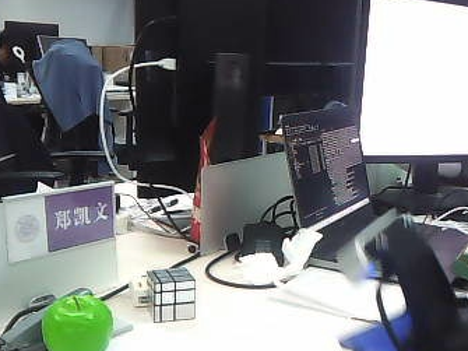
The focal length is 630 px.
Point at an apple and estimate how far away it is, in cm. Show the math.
Position in the image: (78, 320)
Edges: (42, 330), (112, 330)
Span in the image = 112 - 42 = 70 px
Real span: about 7.7 cm
Distance from the camera = focal length * real span / span in the image = 630 * 7.7 / 70 = 69.3 cm
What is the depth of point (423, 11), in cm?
139.5
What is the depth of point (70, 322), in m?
0.709
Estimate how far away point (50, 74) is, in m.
3.376
